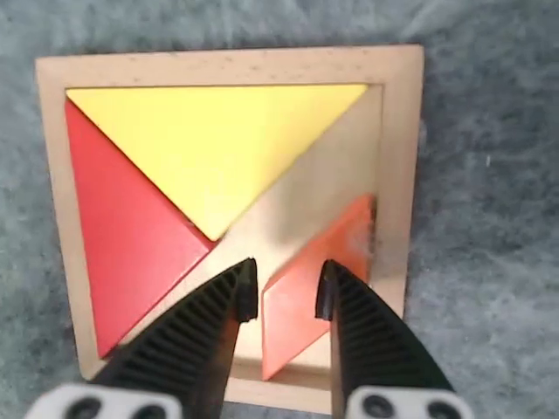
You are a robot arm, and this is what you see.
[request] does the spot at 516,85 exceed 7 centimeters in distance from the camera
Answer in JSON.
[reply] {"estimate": true}
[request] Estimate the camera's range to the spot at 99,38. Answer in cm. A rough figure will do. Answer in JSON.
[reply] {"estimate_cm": 13}
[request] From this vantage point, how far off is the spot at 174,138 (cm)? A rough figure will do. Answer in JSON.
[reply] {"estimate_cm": 14}
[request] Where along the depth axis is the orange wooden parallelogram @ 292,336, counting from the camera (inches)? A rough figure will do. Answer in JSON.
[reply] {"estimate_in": 6}
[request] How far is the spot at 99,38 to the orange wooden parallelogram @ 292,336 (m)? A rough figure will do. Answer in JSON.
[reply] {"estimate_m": 0.12}
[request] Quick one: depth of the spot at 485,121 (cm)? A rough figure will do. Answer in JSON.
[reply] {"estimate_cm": 12}
